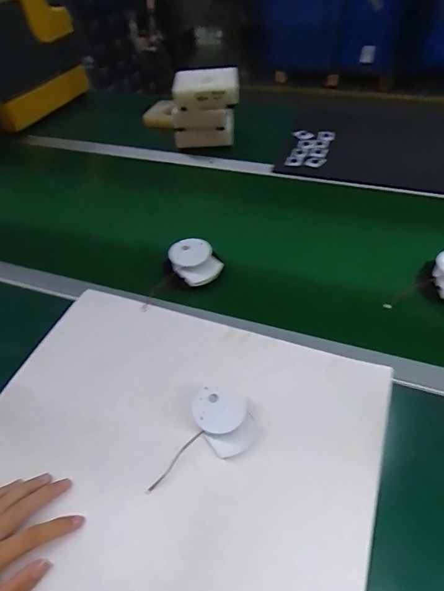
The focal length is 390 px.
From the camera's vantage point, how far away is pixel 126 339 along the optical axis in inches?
23.02

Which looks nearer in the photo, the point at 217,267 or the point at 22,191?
the point at 217,267

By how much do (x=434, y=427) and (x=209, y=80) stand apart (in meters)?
0.79

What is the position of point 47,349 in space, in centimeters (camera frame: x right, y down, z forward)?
(-25.6, 7.9, 56.7)

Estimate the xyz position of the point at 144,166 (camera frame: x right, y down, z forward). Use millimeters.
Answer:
(-189, -315, 948)

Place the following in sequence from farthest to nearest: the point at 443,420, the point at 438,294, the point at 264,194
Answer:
1. the point at 264,194
2. the point at 438,294
3. the point at 443,420

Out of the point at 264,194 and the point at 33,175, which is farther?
the point at 33,175

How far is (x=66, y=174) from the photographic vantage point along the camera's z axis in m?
1.08

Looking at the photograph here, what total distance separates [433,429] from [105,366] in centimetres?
43.6

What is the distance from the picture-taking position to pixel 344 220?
81.9 centimetres

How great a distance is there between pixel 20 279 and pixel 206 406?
0.43m

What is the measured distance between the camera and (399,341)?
588 mm

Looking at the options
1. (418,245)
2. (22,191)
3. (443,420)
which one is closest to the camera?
(443,420)

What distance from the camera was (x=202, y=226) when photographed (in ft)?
3.40

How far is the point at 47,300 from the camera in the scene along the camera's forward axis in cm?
65.5

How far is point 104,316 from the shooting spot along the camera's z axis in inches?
23.73

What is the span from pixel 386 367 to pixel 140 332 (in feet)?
1.15

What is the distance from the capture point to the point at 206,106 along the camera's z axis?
868mm

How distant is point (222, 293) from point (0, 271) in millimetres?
406

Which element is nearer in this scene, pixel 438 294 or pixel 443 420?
pixel 443 420

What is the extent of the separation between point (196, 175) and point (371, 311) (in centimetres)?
55.6

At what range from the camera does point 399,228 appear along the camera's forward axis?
2.585 feet

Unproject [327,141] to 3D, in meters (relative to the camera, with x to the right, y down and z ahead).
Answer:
(0.251, -0.368, 0.925)
